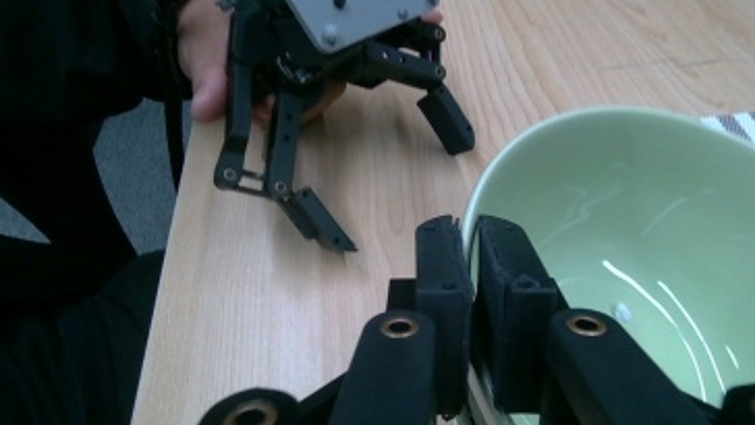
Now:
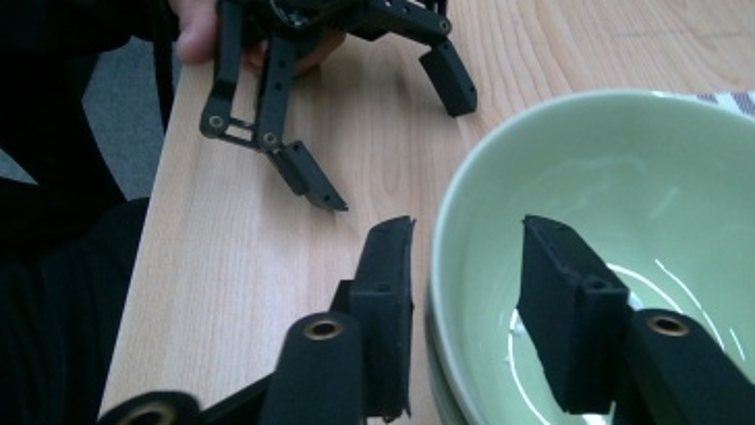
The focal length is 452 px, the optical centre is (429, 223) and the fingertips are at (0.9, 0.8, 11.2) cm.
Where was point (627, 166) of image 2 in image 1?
[621, 185]
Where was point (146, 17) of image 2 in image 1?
[158, 80]
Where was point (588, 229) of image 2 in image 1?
[587, 245]
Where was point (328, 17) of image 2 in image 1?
[330, 71]
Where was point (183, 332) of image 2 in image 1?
[202, 380]
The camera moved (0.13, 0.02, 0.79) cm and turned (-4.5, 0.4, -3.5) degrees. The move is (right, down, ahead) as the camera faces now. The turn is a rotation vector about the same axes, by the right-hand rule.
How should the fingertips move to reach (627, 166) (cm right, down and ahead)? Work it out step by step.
In image 1: (621, 185)
Lens distortion: small
With the camera's turn undone = (621, 185) rotated by (4.5, -0.4, 3.5) degrees = (622, 161)
Parallax in x = 622 - 627 = -5 px, too small to triangulate
Estimated depth ≈ 16.7 cm
Right of the camera = (x - centre x) * depth / focal length = (627 - 429) * 16.7 / 452 = 7.3 cm
Down from the camera = (y - centre y) * depth / focal length = (166 - 223) * 16.7 / 452 = -2.1 cm
Offset = (right, down, depth) - fingertips = (7.3, -2.1, 16.7) - (0.9, 0.8, 11.2) = (6.4, -2.9, 5.5) cm
Is that point where the fingertips would close? no
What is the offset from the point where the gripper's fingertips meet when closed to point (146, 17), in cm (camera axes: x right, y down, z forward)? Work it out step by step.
In image 1: (158, 80)
Lens distortion: small
With the camera's turn undone = (158, 80) rotated by (4.5, -0.4, 3.5) degrees = (156, 22)
Parallax in x = 156 - 146 = 10 px
Pixels from centre = 156 - 429 = -273 px
Depth = (focal length * move right - pixels from centre * move ahead) / parallax = (452 * 0.13 - (-273) * 0.79) / 10 = (58.76 - (-215.67)) / 10 = 274.43 / 10 = 27.4 cm
Right of the camera ≈ -17.4 cm
Down from the camera ≈ -12.7 cm
Offset = (right, down, depth) - fingertips = (-17.4, -12.7, 27.4) - (0.9, 0.8, 11.2) = (-18.3, -13.5, 16.2) cm
Is that point where the fingertips would close? no
